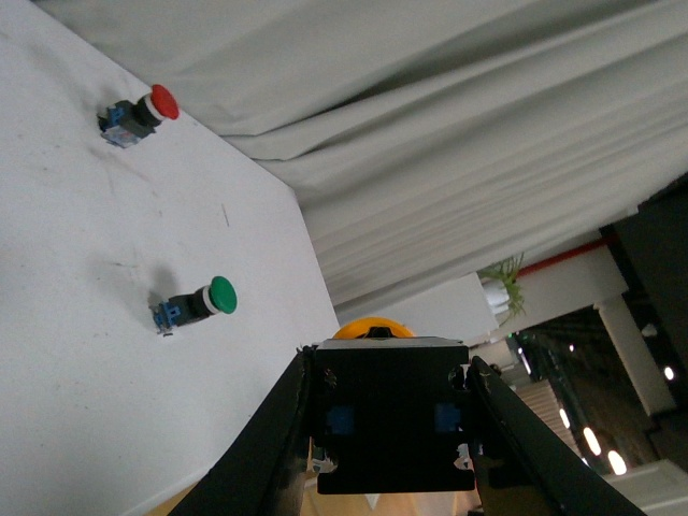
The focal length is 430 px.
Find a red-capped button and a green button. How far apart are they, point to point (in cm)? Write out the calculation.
Red-capped button: pixel (163, 101), depth ≈ 43.7 cm
Green button: pixel (223, 295), depth ≈ 41.0 cm
Difference across the image ≈ 20.8 cm
Depth difference = 43.7 - 41.0 = 2.7 cm
Total distance = √(difference across the image² + depth difference²) = √(20.8² + 2.7²) = 21.0 cm
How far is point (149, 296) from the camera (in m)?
0.42
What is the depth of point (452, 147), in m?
0.97
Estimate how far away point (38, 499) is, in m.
0.26
